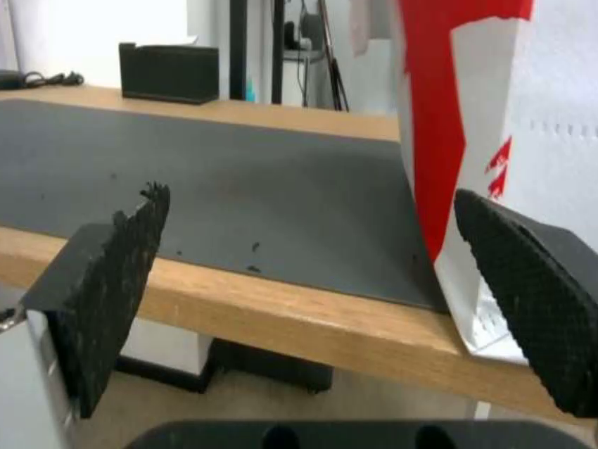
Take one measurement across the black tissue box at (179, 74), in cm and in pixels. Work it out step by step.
Actual size ≈ 22.6 cm
Endpoints: (120, 71), (218, 76)
Apparent size = sqrt((218 - 120)^2 + (76 - 71)^2) = 98 px
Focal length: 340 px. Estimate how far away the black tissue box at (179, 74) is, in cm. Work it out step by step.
Depth = focal length * actual size / apparent size = 340 * 22.6 / 98 = 78.4 cm
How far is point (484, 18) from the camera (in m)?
0.175
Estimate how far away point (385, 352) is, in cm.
22.4
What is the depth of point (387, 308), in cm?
24.0
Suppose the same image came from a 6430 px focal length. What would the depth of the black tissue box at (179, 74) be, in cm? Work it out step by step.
Depth = focal length * actual size / apparent size = 6430 * 22.6 / 98 = 1482.8 cm
